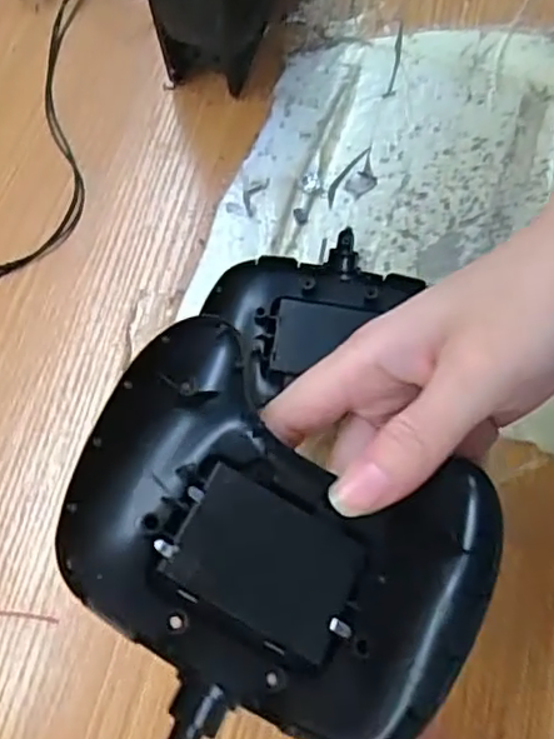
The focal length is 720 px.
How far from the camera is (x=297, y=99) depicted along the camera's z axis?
379 mm

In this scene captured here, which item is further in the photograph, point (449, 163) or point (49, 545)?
point (449, 163)

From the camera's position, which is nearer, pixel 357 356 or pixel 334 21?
pixel 357 356

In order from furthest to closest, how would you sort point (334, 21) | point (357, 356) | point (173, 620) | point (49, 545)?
point (334, 21)
point (49, 545)
point (357, 356)
point (173, 620)

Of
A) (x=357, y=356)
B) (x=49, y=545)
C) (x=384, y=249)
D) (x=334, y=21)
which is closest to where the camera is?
(x=357, y=356)

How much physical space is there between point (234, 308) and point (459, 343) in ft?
0.454

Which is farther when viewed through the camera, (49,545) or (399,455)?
(49,545)

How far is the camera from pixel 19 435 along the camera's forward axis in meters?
0.334

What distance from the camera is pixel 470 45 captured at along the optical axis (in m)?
0.387

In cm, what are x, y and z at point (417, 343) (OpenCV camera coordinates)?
(4.3, -0.9, 22.1)

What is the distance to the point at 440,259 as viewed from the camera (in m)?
0.352

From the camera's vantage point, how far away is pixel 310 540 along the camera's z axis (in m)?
0.220

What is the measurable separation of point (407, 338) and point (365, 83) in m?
0.217

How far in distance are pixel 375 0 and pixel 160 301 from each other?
22.0 cm

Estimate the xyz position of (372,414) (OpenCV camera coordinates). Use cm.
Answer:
(3.1, 1.4, 23.7)

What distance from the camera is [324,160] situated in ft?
1.207

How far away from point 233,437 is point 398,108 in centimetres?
23.2

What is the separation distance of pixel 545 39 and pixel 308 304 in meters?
0.213

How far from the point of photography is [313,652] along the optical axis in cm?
20.9

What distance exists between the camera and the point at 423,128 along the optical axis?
371 mm

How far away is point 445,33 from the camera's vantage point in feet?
1.280

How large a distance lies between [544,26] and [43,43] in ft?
0.939

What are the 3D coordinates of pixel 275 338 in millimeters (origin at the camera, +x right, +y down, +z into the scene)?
(-1, -15, 323)
